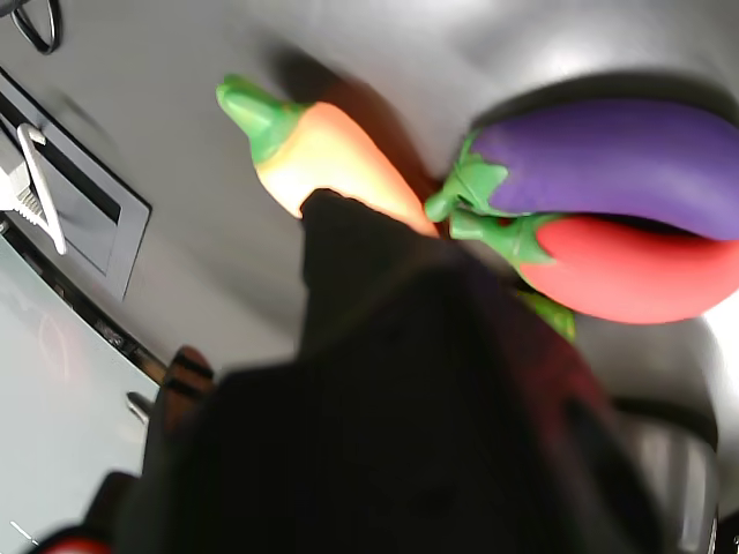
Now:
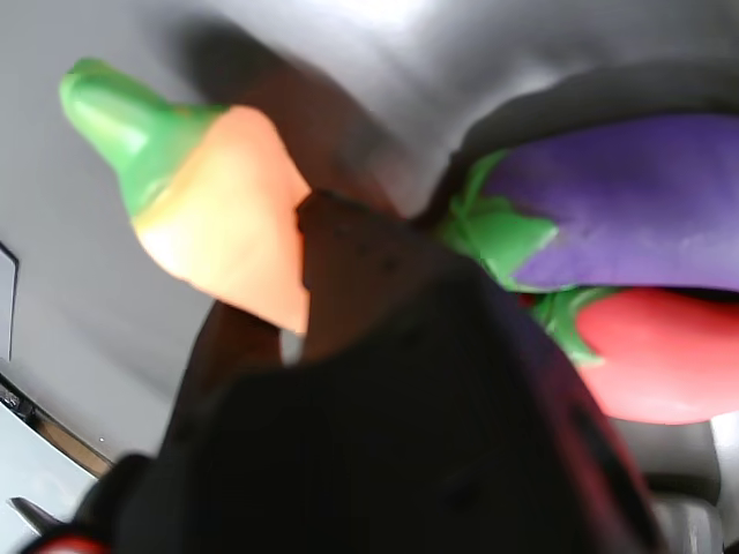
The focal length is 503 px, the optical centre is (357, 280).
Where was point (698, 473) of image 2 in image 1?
[693, 384]
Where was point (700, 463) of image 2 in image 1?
[693, 371]
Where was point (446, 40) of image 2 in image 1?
[468, 33]
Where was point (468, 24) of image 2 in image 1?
[479, 24]
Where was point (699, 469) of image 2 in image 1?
[693, 379]
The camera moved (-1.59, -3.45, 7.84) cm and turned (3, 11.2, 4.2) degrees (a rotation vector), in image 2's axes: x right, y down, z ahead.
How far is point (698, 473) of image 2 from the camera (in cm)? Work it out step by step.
Same point in image 1: (693, 384)
Lens distortion: too large to triangulate
Depth by eye ≈ 17.6 cm
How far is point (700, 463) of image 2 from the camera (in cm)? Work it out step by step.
Same point in image 1: (693, 371)
Lens distortion: too large to triangulate
Depth by eye ≈ 16.9 cm
